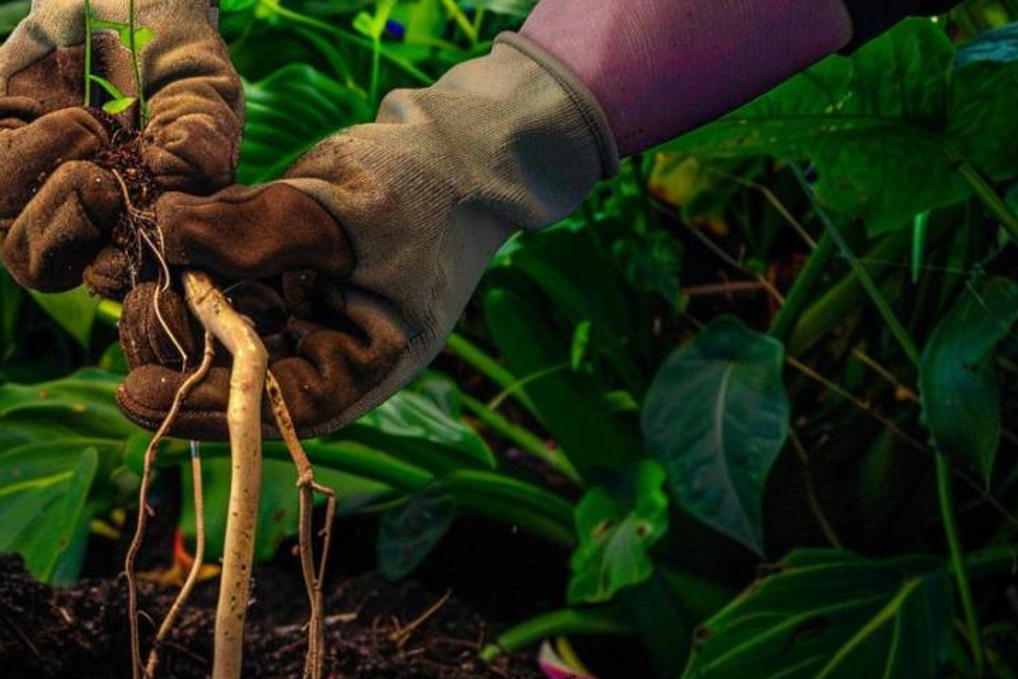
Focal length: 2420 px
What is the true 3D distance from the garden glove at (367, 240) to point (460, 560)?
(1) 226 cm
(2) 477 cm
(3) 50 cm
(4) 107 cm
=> 3
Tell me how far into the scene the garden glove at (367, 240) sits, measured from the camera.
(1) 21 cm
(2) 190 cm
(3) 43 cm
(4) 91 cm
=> 4
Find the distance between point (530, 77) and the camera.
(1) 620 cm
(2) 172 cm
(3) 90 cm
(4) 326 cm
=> 3
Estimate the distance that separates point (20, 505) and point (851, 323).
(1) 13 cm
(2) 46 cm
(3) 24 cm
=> 2
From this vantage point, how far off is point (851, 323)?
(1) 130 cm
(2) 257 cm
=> 1
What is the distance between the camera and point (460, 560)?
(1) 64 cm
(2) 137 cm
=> 2
